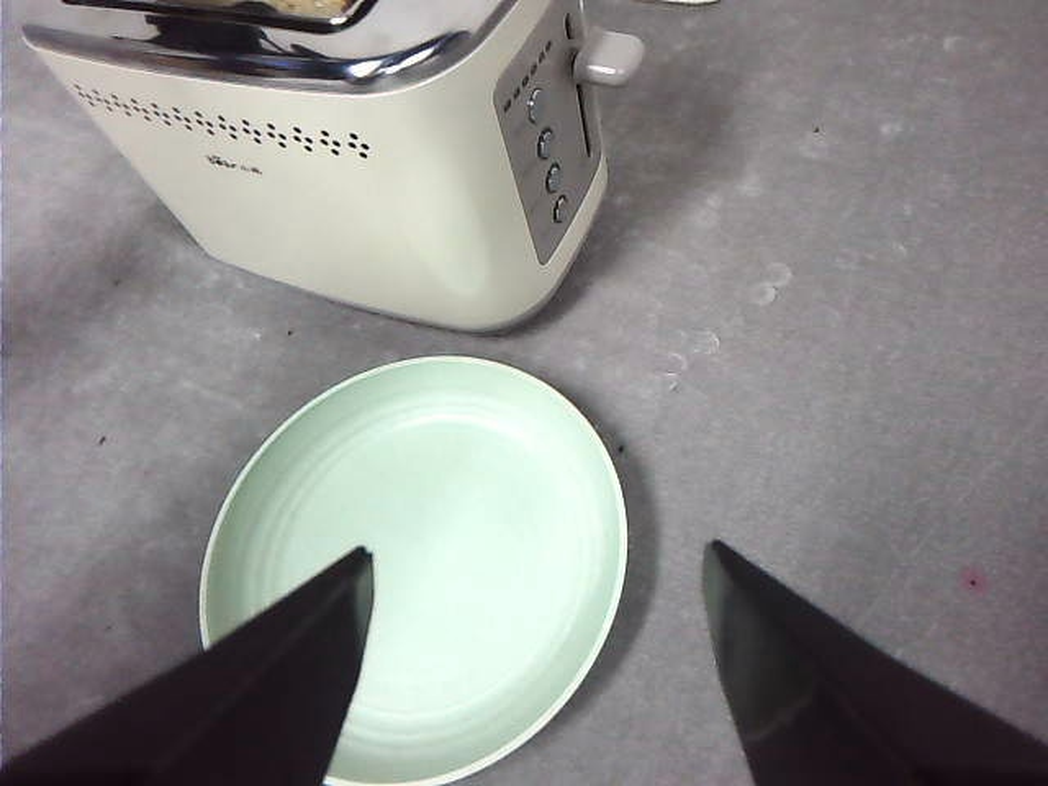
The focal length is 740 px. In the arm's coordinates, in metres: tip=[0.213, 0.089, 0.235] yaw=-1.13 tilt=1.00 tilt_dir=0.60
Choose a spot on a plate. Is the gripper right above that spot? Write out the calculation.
Plate: pixel (452, 465)
Going straight down, the gripper lands at: (659, 766)
Gap right in the image: about -0.093 m
Gap up in the image: about 0.139 m
Image right, in the arm's axes = (cos(yaw), sin(yaw)) = (cos(-1.13), sin(-1.13)) = (0.427, -0.904)
Image up, in the arm's axes = (-sin(yaw), cos(yaw)) = (0.904, 0.427)
Move = gap right * image right + gap up * image up = -0.093 * (0.427, -0.904) + 0.139 * (0.904, 0.427) = (0.086, 0.143) m
New position = tip + move = (0.213, 0.089) + (0.086, 0.143) = (0.299, 0.232) m
Distance to move = sqrt(0.086^2 + 0.143^2) = 0.167 m
Lined up (within 0.02 m)? 0.167 >= 0.02, so no
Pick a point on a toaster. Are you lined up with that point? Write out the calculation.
Toaster: pixel (390, 156)
Going straight down, the gripper lands at: (659, 766)
Gap right in the image: about -0.077 m
Gap up in the image: about 0.201 m
Image right, in the arm's axes = (cos(yaw), sin(yaw)) = (cos(-1.13), sin(-1.13)) = (0.427, -0.904)
Image up, in the arm's axes = (-sin(yaw), cos(yaw)) = (0.904, 0.427)
Move = gap right * image right + gap up * image up = -0.077 * (0.427, -0.904) + 0.201 * (0.904, 0.427) = (0.149, 0.155) m
New position = tip + move = (0.213, 0.089) + (0.149, 0.155) = (0.362, 0.244) m
Distance to move = sqrt(0.149^2 + 0.155^2) = 0.215 m
Lined up (within 0.02 m)? 0.215 >= 0.02, so no
